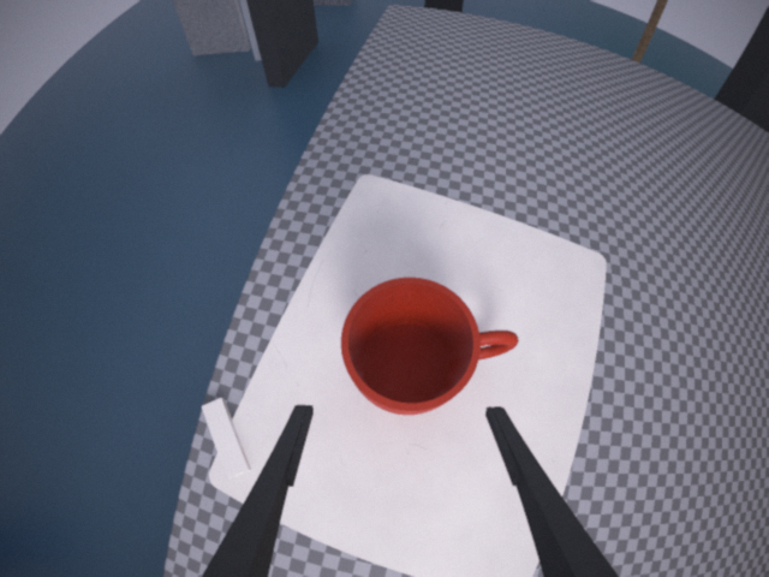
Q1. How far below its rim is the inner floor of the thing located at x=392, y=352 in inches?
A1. around 3 inches

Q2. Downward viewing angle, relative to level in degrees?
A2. around 65°

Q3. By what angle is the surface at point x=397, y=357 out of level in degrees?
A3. around 0°

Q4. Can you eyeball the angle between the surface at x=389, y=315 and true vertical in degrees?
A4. around 6°

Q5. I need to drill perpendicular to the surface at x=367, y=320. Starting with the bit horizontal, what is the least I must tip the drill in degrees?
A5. around 3°

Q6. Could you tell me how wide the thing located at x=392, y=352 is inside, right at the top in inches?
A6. around 3 inches

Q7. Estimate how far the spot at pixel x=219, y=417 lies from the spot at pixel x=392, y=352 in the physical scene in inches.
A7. around 6 inches

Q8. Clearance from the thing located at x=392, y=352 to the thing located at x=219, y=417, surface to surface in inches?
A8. around 4 inches

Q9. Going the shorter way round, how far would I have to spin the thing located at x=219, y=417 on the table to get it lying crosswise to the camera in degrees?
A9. around 63°

